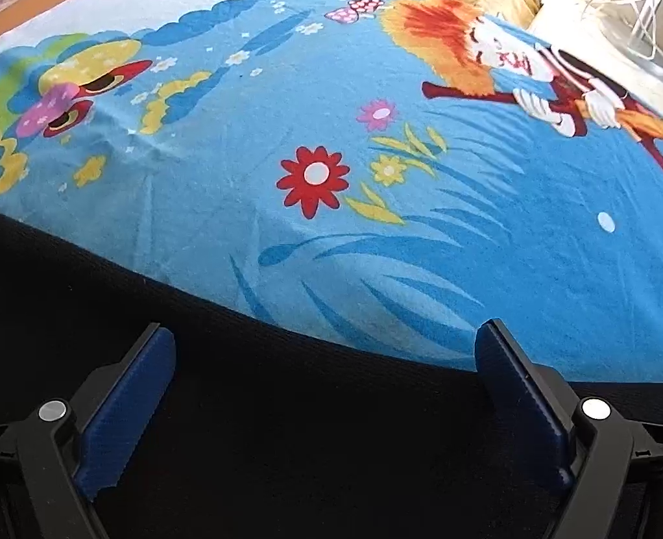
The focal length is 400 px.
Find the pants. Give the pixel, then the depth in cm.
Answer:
(262, 406), 11.5 cm

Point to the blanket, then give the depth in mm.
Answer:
(392, 212), 171 mm

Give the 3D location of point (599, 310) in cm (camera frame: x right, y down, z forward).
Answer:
(12.2, 2.3, 15.4)

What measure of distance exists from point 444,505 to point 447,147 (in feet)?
0.540

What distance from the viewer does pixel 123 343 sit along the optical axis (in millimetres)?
122

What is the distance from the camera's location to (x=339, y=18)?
26.4 centimetres

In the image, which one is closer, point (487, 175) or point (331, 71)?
point (487, 175)

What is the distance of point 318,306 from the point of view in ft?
0.485

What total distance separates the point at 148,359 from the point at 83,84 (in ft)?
0.769

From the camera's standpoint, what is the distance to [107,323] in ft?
0.407

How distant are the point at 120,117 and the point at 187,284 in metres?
0.131

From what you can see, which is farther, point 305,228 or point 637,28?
point 637,28

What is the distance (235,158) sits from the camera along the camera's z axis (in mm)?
182

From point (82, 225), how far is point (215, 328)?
0.321ft

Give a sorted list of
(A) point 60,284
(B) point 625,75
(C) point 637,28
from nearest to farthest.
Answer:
(A) point 60,284 < (B) point 625,75 < (C) point 637,28

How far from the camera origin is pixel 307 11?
0.276 m

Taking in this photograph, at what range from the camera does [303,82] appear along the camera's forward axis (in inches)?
8.49

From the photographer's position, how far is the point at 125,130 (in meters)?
0.198

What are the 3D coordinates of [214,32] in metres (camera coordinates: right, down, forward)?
(-0.091, -0.180, 0.260)
